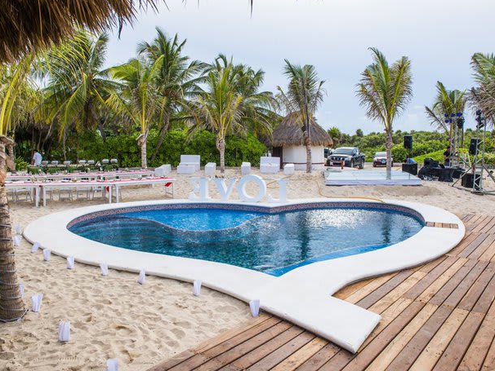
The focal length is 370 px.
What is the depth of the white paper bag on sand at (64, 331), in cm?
293.9
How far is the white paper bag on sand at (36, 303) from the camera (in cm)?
353.3
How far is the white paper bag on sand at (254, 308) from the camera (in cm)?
335.9
